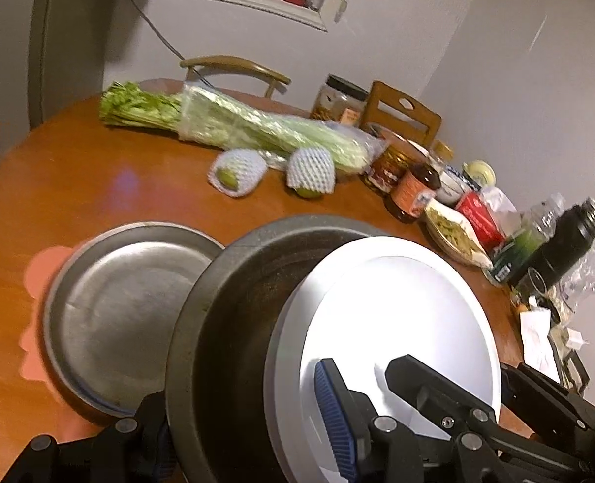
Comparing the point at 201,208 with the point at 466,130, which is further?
the point at 466,130

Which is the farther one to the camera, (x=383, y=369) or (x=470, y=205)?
(x=470, y=205)

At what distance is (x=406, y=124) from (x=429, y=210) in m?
0.962

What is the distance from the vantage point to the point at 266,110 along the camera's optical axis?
0.621 metres

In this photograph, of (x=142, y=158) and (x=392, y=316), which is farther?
(x=142, y=158)

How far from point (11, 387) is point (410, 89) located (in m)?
1.794

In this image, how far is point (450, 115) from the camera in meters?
1.252

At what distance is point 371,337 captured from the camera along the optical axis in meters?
0.131

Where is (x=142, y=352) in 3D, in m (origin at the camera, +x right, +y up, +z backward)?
(-0.097, -0.069, -0.163)

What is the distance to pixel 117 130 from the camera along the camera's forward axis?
1.199 ft

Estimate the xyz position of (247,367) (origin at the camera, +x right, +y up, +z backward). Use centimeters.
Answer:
(-1.9, -5.0, -11.1)

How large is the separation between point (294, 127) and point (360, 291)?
333 millimetres

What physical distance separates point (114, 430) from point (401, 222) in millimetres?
497

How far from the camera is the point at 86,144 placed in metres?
0.319

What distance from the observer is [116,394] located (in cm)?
13.8

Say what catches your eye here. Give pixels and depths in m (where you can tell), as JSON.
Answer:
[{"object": "dark flask", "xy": [566, 239]}, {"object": "white plate", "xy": [400, 308], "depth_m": 0.131}, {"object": "bag", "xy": [241, 123], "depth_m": 0.375}, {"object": "flat steel plate", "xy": [124, 308], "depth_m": 0.177}, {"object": "dark metal bowl", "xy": [232, 387]}, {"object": "round wooden table", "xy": [75, 180], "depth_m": 0.266}]

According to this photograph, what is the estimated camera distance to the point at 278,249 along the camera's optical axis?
0.124 meters

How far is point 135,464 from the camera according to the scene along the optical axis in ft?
0.171
